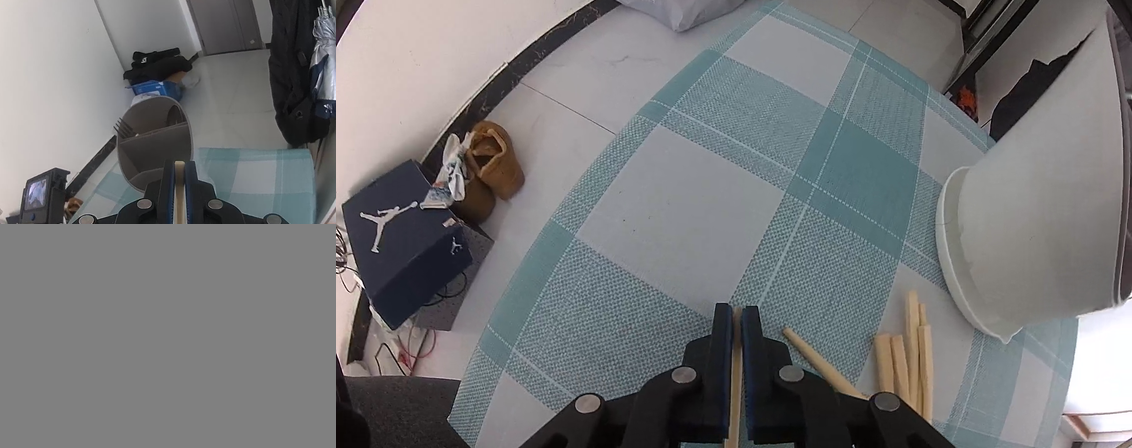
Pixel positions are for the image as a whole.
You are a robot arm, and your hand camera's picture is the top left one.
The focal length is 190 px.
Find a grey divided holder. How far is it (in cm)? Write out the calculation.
Position in the image: (156, 146)
Edges: (118, 162), (186, 115)
Size in pixels = √((186 - 118)² + (162 - 115)²) = 83 px
Physical size ≈ 11.7 cm
Depth = focal length · physical size / size in pixels = 190 · 11.7 / 83 = 26.8 cm
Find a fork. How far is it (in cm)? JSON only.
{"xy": [124, 129], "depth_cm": 27.8}
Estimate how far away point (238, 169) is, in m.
0.34
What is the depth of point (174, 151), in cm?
26.8
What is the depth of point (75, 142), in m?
1.09
